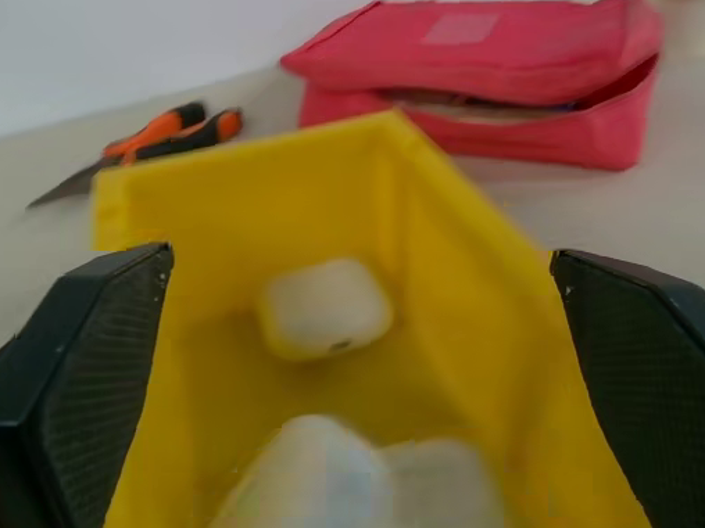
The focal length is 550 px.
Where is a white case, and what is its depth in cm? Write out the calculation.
Location: (322, 309)
Opposite edges: (264, 326), (385, 292)
Size in the image = √((385 - 264)² + (326 - 292)²) = 126 px
Actual size ≈ 5.2 cm
Distance = focal length · actual size / size in the image = 550 · 5.2 / 126 = 22.7 cm
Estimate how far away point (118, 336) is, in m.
0.075
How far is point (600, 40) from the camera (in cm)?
32.1
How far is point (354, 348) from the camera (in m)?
0.225
